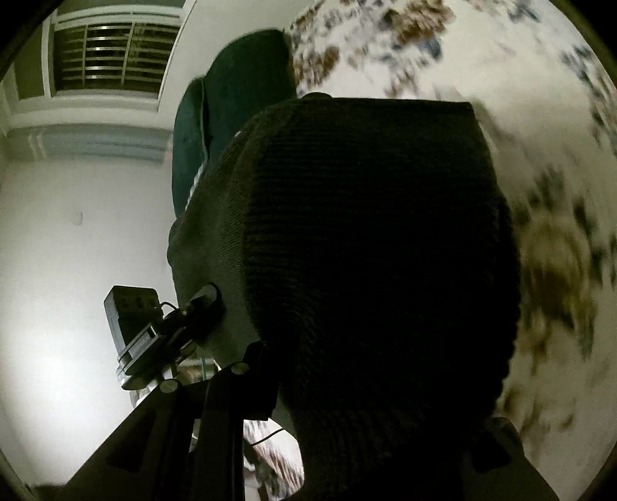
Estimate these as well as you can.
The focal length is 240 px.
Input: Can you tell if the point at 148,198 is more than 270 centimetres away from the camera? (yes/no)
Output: no
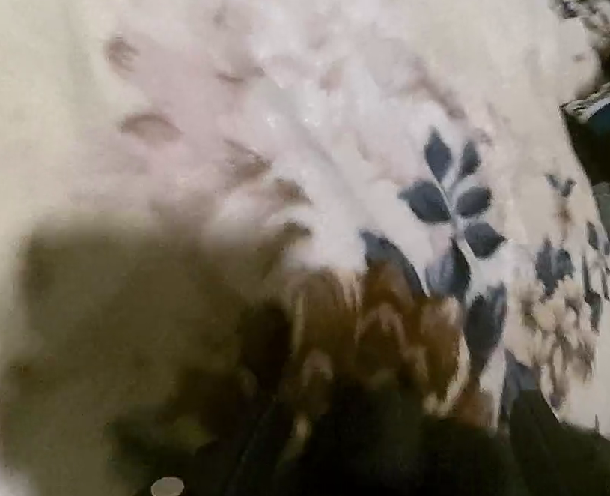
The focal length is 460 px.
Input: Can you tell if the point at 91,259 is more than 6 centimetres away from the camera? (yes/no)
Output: yes
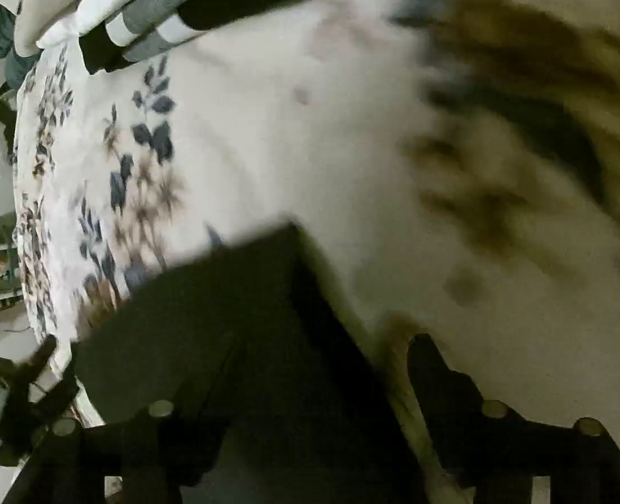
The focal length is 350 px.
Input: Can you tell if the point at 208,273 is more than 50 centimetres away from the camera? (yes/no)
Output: no
